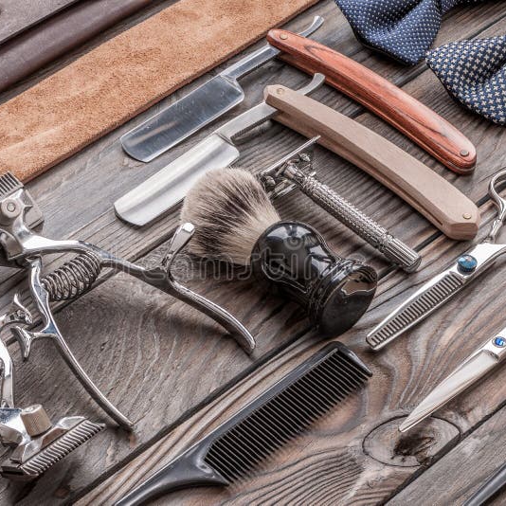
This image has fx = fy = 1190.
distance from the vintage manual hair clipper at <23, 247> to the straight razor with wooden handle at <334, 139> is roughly 204 mm
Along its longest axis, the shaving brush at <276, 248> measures 113 mm.
